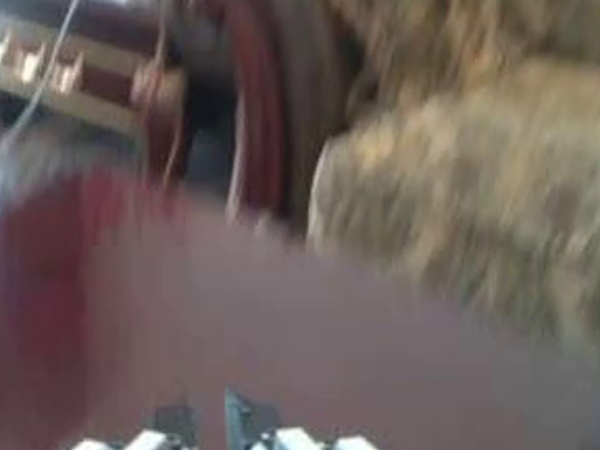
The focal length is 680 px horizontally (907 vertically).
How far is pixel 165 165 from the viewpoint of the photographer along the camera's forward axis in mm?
1331

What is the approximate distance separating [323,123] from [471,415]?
0.634m

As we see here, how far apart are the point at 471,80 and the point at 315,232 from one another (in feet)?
1.162

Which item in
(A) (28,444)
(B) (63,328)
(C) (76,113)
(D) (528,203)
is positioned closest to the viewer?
(A) (28,444)

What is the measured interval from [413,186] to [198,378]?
566 mm

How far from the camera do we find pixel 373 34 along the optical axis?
42.84 inches

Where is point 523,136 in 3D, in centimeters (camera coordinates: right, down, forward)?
(30.5, -9.5, 102.6)

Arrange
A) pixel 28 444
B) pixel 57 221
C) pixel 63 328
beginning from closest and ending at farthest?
pixel 28 444 < pixel 63 328 < pixel 57 221

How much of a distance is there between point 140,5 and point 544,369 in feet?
3.084

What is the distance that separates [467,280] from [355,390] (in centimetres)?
49.7

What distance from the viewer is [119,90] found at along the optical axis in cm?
133.0

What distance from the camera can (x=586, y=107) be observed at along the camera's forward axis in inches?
45.98

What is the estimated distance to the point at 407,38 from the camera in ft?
3.641

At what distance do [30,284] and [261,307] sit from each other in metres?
0.186

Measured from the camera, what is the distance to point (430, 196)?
0.962 meters

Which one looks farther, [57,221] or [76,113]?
[76,113]

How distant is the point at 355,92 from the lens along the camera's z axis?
109.7 centimetres

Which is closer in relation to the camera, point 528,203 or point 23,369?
point 23,369

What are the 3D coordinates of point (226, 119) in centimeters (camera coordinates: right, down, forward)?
(-13.3, -14.0, 118.9)

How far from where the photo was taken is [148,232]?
61.0cm

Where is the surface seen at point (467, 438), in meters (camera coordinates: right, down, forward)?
(0.103, 0.102, 0.464)

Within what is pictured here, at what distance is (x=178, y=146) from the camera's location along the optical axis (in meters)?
1.294

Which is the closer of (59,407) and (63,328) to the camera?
(59,407)
